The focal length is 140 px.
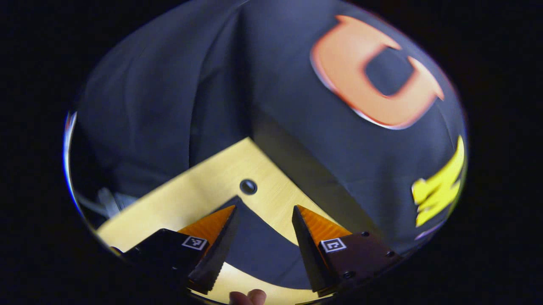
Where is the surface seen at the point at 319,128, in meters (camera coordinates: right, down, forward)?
(0.107, -0.064, 0.283)

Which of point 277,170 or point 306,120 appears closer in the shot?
point 306,120

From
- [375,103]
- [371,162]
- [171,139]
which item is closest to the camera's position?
[375,103]

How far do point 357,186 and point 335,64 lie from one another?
33.7cm

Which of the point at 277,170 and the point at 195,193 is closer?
the point at 195,193

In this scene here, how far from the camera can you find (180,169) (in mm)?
625

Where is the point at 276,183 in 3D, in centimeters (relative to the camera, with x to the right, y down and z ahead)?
(2.0, 11.2, 44.8)

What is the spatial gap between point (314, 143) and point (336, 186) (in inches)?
6.10

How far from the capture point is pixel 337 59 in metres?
0.18

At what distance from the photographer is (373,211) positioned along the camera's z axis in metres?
0.30

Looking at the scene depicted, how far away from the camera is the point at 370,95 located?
0.19 m

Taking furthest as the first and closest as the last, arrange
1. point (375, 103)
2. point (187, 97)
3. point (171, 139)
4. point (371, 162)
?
point (171, 139) > point (187, 97) > point (371, 162) > point (375, 103)

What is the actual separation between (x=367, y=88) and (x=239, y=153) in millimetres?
421

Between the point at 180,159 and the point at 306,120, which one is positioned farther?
the point at 180,159

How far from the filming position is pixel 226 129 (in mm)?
535

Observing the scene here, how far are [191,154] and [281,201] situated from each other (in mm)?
510

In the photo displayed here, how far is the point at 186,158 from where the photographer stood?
23.55 inches

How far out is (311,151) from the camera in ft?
1.05

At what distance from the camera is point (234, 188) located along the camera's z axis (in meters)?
0.36

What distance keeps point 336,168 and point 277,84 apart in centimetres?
26.9

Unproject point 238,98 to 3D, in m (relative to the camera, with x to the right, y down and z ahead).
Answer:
(-0.103, -0.203, 0.391)

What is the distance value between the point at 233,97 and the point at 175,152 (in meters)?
0.42

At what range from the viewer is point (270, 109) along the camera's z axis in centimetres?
31.7
